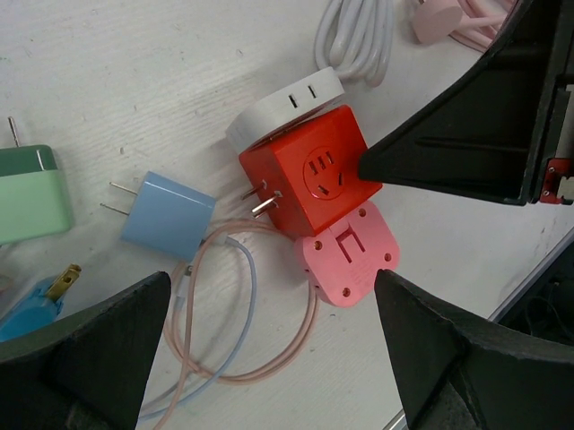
Would the white plug at [300, 100] remain out ahead of the end effector after it moves 5 cm forward? Return JSON.
Answer:
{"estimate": true}
my fingertips and the pink plug at [342, 260]: how far apart? (in centimetres) Return JSON.
Answer:
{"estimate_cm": 8.4}
side-to-side offset of the blue charger at [170, 214] from fingertips
(in centimetres) Return JSON. Use signs: + is right.
Answer:
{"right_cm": -6.0}
What's the camera depth reading for the green charger at [34, 201]? (in centimetres) Return JSON.
Answer:
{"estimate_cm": 16.8}
How far to the left or right of where the gripper is pointing is the green charger at [34, 201]? (in centimetres) Return JSON. Positive means right.
Answer:
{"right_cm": -11.7}
